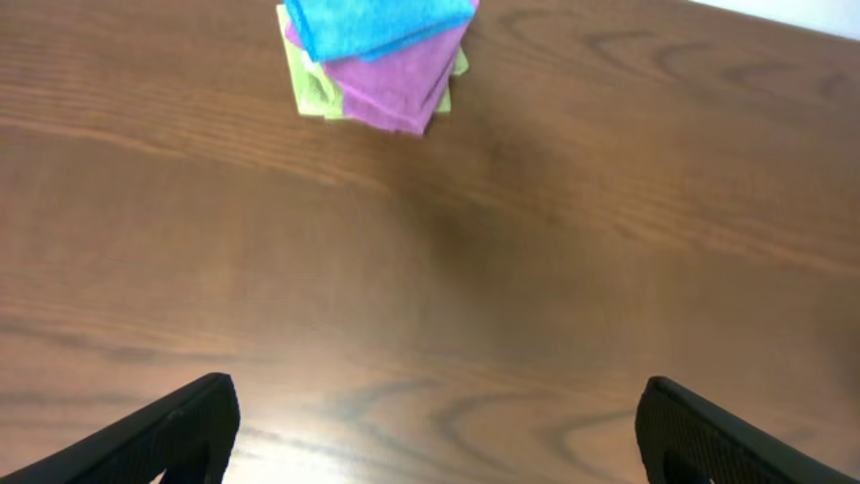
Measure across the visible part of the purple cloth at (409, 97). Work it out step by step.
Physical size ≈ 7.7 cm
Opposite edges: (397, 53), (419, 133)
Size in the image = sqrt((419 - 397)^2 + (133 - 53)^2) = 83 px
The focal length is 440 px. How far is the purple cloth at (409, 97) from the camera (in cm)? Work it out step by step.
Distance from the camera = focal length * physical size / size in the image = 440 * 7.7 / 83 = 40.8 cm
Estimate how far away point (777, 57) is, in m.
0.580
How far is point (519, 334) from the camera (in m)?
0.445
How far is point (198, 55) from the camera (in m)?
0.474
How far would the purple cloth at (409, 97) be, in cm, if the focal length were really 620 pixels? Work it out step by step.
Distance from the camera = focal length * physical size / size in the image = 620 * 7.7 / 83 = 57.5 cm
